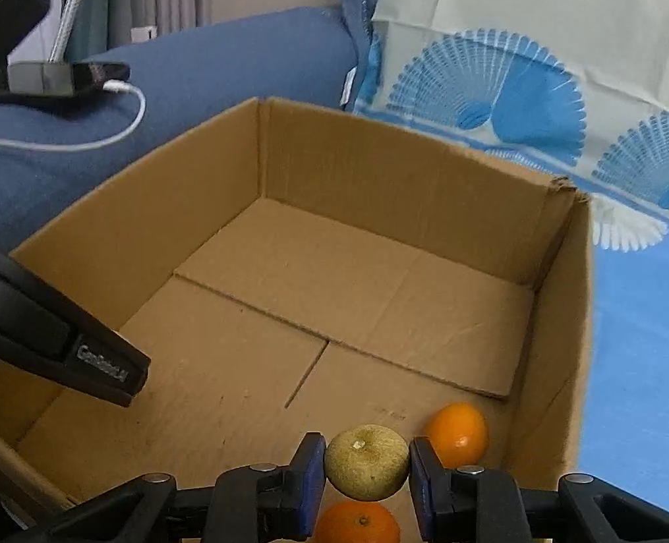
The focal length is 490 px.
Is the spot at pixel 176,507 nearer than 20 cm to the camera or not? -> Yes.
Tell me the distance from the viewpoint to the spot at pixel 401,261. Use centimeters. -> 40.8
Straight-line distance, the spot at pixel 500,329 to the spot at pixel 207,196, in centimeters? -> 25.2
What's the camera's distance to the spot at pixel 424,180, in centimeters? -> 38.8
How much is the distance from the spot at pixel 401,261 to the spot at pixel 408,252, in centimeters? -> 1.6
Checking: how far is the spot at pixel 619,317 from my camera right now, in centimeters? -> 41.6
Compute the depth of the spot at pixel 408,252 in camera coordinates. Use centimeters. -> 41.9
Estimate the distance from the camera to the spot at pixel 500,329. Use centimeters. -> 35.2
